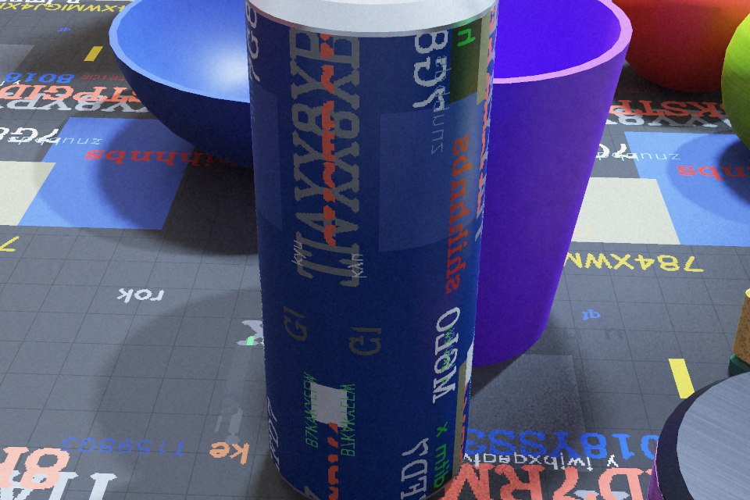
**What distance separates the surface at (254, 264) from the camera?
(A) 86.6 cm (B) 56.9 cm (C) 37.4 cm**
(C)

**Estimate depth: the surface at (341, 394).
(A) 25.2 cm (B) 224.4 cm (C) 108.3 cm (D) 52.3 cm**
(A)

**More than 60 cm between the camera and the surface at (494, 108)?
(A) Yes (B) No**
(B)

**How much distance separates the camera from the surface at (287, 273)?
(A) 49.8 cm (B) 11.8 cm (C) 24.2 cm (D) 5.7 cm**
(C)

**If I drew a straight line from the surface at (266, 142) to the surface at (494, 108), how long would it be?
(A) 4.5 cm (B) 6.6 cm**
(B)

**So how far away from us is the surface at (419, 243) in this picture?
(A) 23.2 cm (B) 34.5 cm**
(A)

